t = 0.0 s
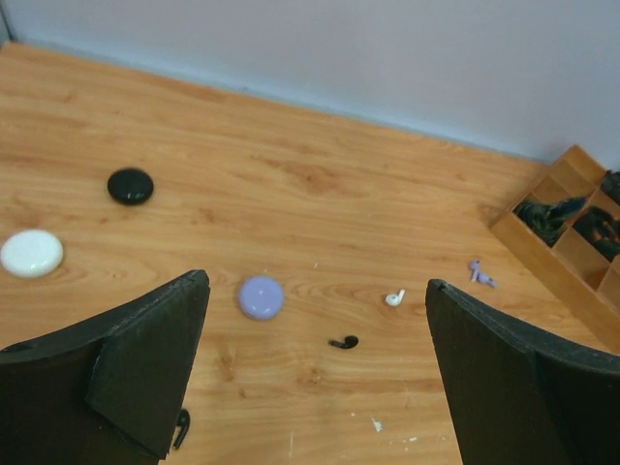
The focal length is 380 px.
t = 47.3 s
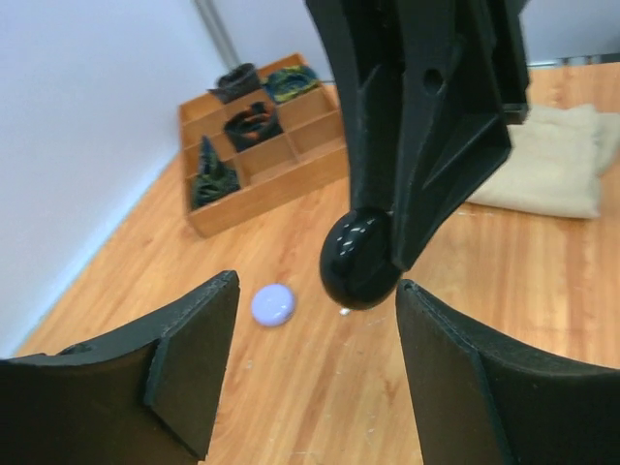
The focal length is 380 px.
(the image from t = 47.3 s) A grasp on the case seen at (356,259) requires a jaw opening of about 3.2 centimetres.
